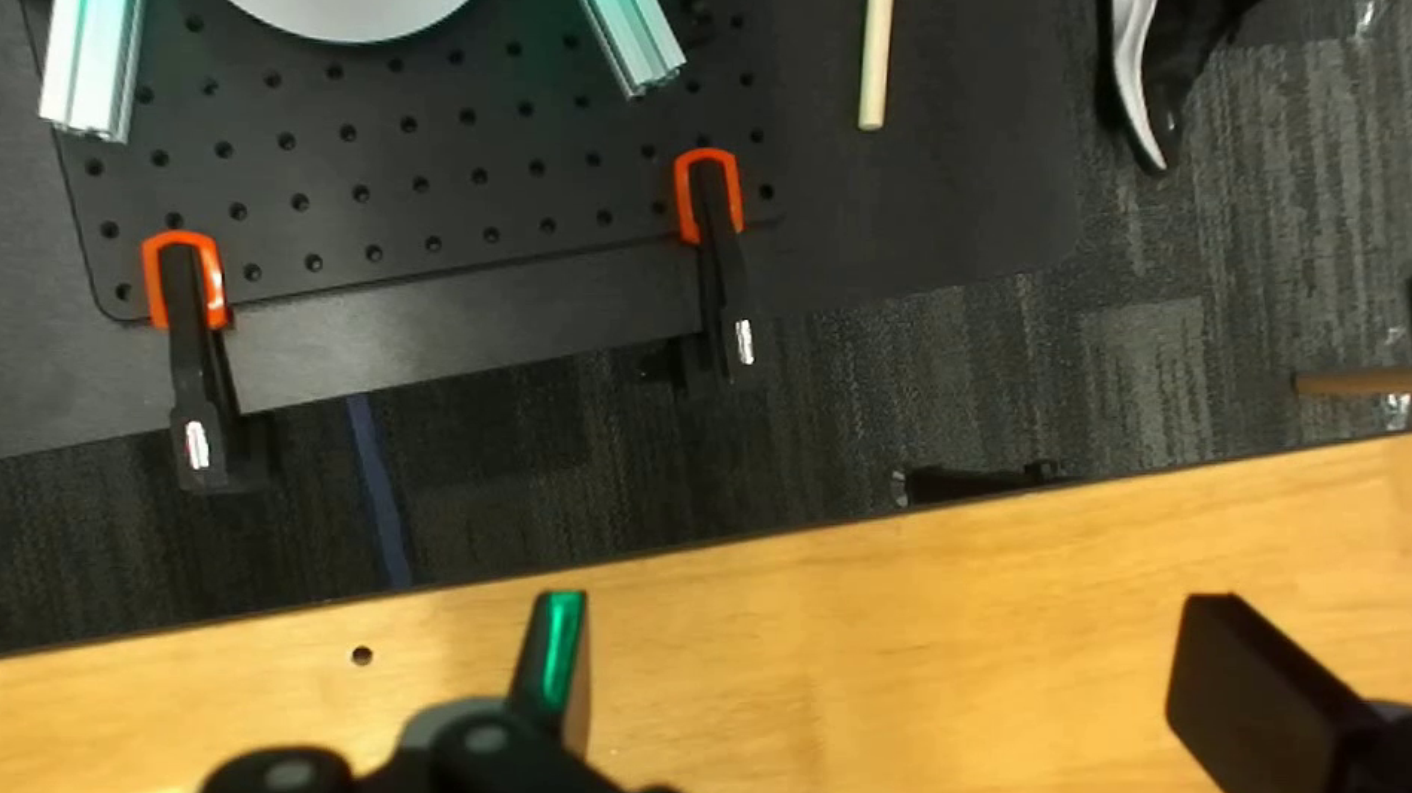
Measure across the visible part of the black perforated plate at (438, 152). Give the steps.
Physical size ≈ 30.6 cm
Edges: (63, 160), (769, 55)
Apparent size = √((769 − 63)² + (160 − 55)²) = 714 px
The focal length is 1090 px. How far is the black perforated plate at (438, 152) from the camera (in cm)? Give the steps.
Distance from the camera = focal length × physical size / apparent size = 1090 × 30.6 / 714 = 46.7 cm
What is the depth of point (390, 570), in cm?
140.3
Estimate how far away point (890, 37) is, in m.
0.512
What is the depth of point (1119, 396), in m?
1.580
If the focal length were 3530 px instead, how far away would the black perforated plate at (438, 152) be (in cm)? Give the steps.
Distance from the camera = focal length × physical size / apparent size = 3530 × 30.6 / 714 = 151.3 cm
